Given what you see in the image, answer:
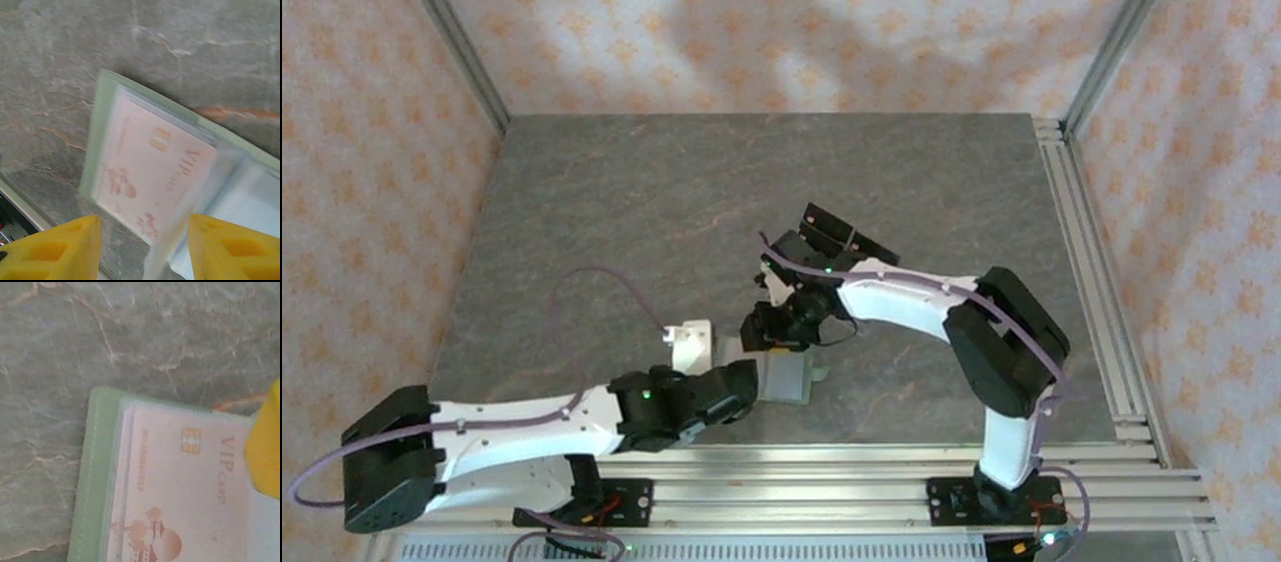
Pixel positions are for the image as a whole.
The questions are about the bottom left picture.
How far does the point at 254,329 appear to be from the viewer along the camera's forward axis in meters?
0.221

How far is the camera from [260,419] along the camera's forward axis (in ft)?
0.382

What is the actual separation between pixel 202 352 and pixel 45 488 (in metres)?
0.104

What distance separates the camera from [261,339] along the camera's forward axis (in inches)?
8.63

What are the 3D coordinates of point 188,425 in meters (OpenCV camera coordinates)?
(0.022, 0.002, 0.182)

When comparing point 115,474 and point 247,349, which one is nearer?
point 115,474

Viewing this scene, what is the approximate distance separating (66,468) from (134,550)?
45mm

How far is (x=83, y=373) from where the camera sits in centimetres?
19.0

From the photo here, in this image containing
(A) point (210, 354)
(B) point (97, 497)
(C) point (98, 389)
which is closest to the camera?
(B) point (97, 497)

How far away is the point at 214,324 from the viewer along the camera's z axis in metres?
0.216

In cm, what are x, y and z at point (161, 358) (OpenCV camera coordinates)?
(1.1, -3.1, 20.2)

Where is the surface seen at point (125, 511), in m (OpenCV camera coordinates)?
(-0.006, 0.038, 0.168)

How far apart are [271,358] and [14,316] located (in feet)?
0.433

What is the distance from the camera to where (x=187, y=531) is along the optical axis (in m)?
0.168

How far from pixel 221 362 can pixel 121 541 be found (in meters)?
0.103

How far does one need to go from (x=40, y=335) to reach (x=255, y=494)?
0.123 metres

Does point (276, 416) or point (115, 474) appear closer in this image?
point (276, 416)

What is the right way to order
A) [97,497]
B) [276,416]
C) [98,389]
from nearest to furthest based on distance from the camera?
[276,416], [97,497], [98,389]

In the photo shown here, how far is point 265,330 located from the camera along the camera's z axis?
0.222 metres

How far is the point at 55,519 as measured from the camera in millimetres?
164

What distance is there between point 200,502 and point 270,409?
2.90 inches

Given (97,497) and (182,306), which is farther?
(182,306)

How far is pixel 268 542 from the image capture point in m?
0.173
